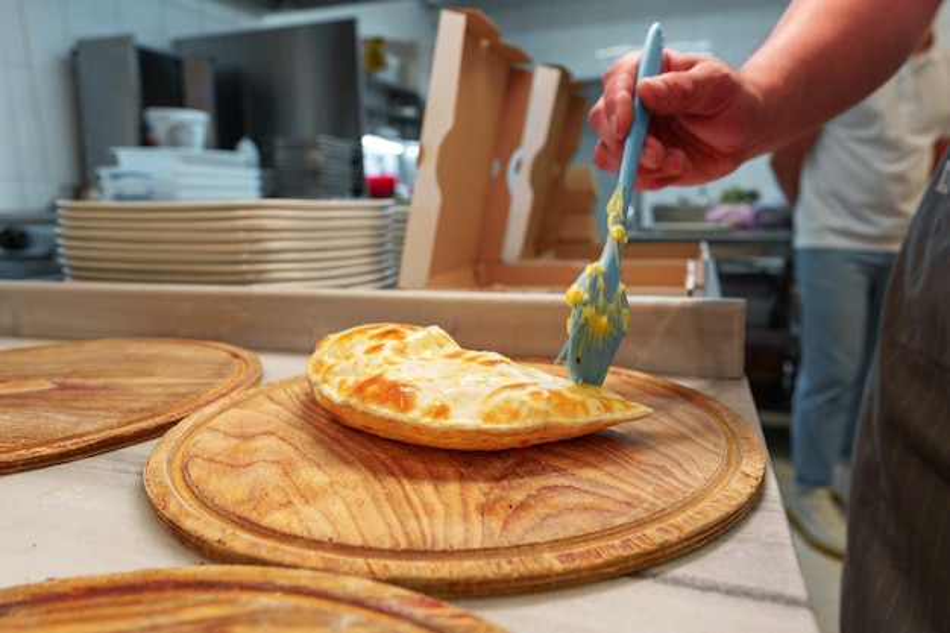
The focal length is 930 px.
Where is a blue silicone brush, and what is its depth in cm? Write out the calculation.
Position in the image: (606, 272)
Edges: (581, 381), (657, 23)
Apparent size = sqrt((657 - 581)^2 + (381 - 23)^2) = 366 px
Physical size: about 21.8 cm
Depth = focal length * physical size / apparent size = 930 * 21.8 / 366 = 55.4 cm
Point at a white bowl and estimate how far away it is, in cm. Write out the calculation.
Position in the image: (178, 126)
Edges: (146, 123), (207, 129)
Apparent size = sqrt((207 - 146)^2 + (129 - 123)^2) = 61 px
Physical size: about 11.1 cm
Depth = focal length * physical size / apparent size = 930 * 11.1 / 61 = 169.2 cm
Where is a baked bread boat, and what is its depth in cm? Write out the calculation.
Position in the image: (452, 390)
Edges: (307, 366), (647, 415)
Apparent size = sqrt((647 - 307)^2 + (415 - 366)^2) = 344 px
Physical size: about 19.1 cm
Depth = focal length * physical size / apparent size = 930 * 19.1 / 344 = 51.6 cm
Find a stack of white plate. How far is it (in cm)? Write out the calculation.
Position in the image: (229, 242)
Edges: (59, 239), (390, 245)
Apparent size = sqrt((390 - 59)^2 + (245 - 239)^2) = 331 px
Physical size: about 29.3 cm
Depth = focal length * physical size / apparent size = 930 * 29.3 / 331 = 82.3 cm
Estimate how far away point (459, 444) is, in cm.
49.6
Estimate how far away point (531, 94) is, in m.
1.110
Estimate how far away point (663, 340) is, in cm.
68.0
